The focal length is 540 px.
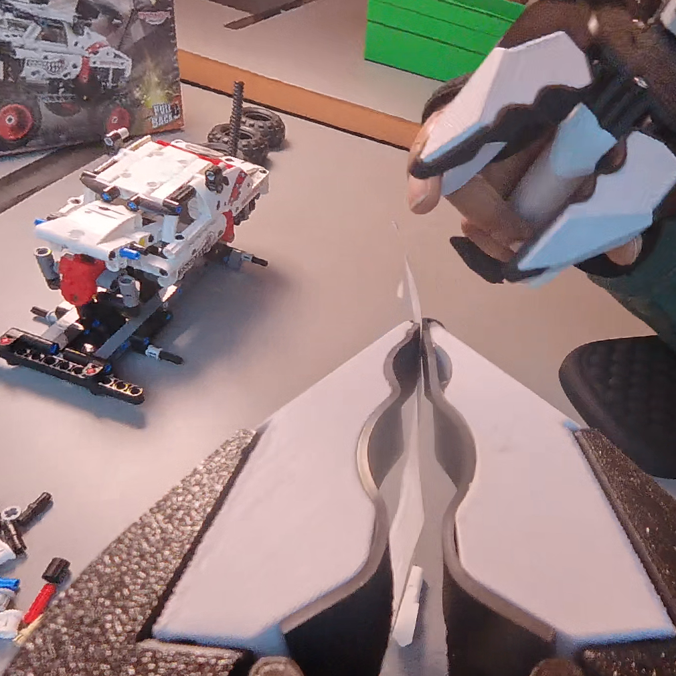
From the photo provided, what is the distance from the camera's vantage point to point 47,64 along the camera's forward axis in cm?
49.7

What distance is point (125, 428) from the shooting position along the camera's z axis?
308 mm

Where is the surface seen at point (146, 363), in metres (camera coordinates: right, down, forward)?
(-0.110, 0.018, 0.348)

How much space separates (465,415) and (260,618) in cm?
5.0

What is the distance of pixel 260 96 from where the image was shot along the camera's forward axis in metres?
0.704

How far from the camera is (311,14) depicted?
1.001 m

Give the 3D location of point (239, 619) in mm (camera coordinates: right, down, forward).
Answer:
(-11, 35, 66)

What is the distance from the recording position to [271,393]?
0.339 meters

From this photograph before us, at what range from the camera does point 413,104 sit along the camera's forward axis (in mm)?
717

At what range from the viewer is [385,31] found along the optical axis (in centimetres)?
80.8

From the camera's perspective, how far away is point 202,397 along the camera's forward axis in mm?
331

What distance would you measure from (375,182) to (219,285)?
257 millimetres

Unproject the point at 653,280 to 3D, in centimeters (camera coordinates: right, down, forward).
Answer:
(20.7, -3.7, 32.6)

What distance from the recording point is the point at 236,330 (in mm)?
381
